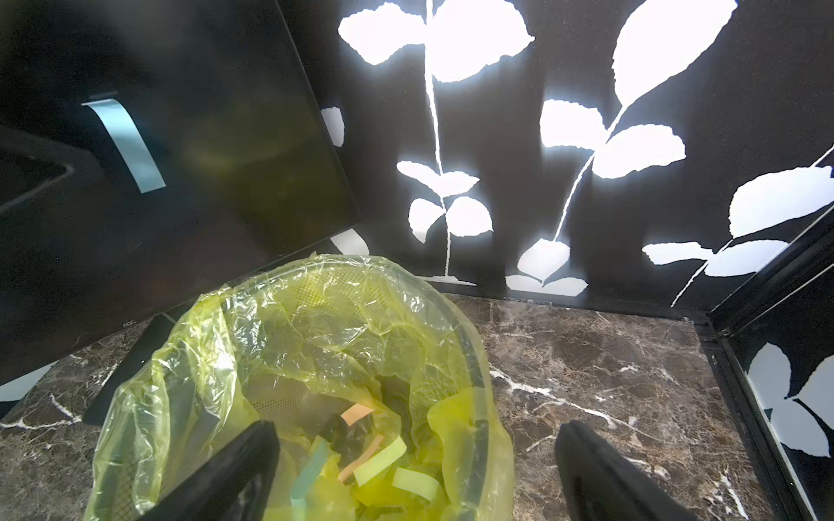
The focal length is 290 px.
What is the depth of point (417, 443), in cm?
36.0
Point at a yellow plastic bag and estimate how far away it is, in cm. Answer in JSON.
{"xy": [331, 333], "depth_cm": 31.4}
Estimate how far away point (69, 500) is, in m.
0.407
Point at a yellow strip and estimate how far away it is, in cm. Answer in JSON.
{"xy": [389, 454], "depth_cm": 35.6}
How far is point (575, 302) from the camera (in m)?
0.521
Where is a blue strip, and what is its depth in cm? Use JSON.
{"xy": [123, 131], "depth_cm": 24.1}
